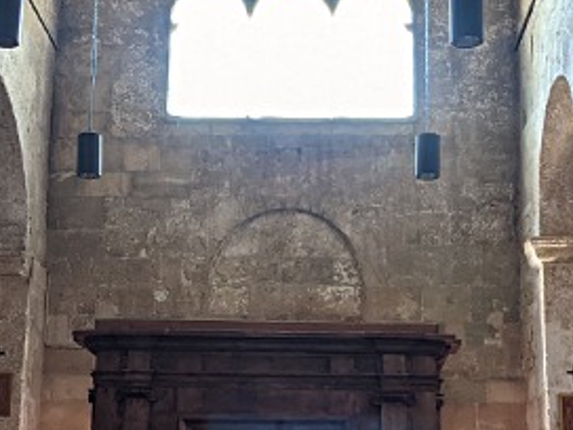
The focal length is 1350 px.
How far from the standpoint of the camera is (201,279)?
615 inches

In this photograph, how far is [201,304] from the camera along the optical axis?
15542 mm

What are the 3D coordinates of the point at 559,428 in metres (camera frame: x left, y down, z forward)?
(-2.76, 2.16, 13.53)

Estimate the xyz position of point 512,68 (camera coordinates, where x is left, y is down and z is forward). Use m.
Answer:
(-2.70, -1.74, 16.06)

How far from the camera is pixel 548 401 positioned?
13.5 meters

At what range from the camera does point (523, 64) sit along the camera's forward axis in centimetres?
1540

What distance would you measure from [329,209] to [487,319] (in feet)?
7.34

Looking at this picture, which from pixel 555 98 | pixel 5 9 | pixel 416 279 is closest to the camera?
pixel 5 9

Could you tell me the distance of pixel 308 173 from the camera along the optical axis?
15.9 m

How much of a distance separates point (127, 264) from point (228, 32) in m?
3.19

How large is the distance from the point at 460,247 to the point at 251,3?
398cm

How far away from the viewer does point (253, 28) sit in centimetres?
1659

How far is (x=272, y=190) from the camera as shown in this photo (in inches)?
625

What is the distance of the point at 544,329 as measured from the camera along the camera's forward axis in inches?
537

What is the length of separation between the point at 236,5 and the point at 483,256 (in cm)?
436

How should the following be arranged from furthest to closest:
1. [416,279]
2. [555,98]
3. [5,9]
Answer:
[416,279] > [555,98] > [5,9]

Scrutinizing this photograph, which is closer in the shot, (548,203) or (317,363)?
(317,363)

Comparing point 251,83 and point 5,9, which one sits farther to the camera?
point 251,83

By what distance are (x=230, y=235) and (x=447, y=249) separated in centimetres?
254

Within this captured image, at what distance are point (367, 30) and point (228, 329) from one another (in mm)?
6357

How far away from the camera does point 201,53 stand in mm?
16542

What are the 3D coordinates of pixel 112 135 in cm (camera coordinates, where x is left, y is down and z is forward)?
(206, -94, 1603)

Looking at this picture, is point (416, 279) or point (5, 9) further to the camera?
point (416, 279)
